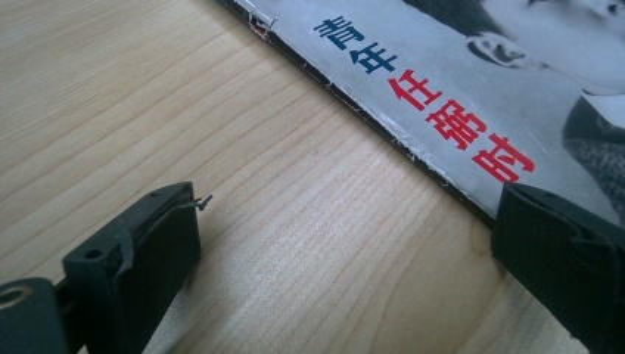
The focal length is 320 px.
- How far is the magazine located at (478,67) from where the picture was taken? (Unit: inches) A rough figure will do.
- Measured from the camera, the magazine located at (478,67) is 5 in away.
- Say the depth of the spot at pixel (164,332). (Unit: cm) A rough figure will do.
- The spot at pixel (164,332) lies at roughly 9 cm from the camera.
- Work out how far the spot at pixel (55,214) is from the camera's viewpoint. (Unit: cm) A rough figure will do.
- The depth of the spot at pixel (55,214) is 10 cm.
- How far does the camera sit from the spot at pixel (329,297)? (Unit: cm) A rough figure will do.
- The distance between the lens and the spot at pixel (329,297) is 9 cm.
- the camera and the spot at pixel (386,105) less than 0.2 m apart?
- Yes.
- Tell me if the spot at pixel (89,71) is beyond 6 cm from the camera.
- Yes.
